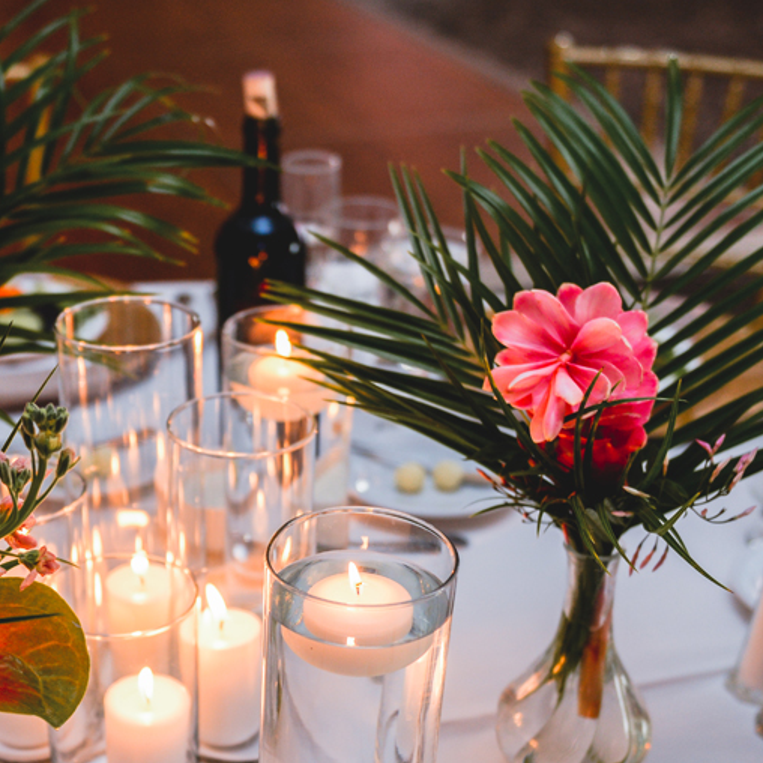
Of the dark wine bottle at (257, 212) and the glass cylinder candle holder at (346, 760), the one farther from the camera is the dark wine bottle.
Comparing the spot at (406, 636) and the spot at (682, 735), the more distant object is the spot at (682, 735).
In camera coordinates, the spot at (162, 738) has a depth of 868 mm.
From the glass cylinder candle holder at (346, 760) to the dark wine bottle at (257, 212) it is 592 mm.
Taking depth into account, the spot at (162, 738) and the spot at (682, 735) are 331 mm apart.
